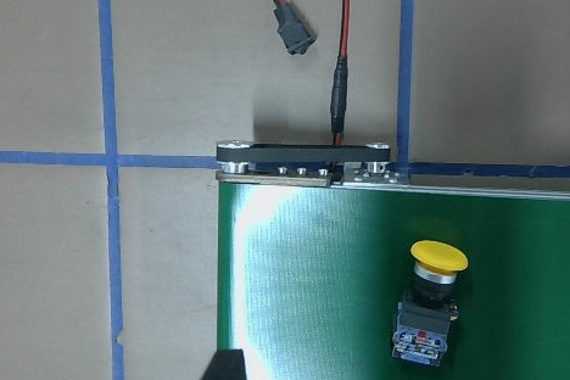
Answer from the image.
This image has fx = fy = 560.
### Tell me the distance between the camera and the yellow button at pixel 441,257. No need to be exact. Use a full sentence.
The yellow button at pixel 441,257 sits 38 cm from the camera.

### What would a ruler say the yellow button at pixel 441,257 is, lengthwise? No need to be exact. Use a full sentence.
In the real world, the longest dimension of the yellow button at pixel 441,257 is about 4 cm.

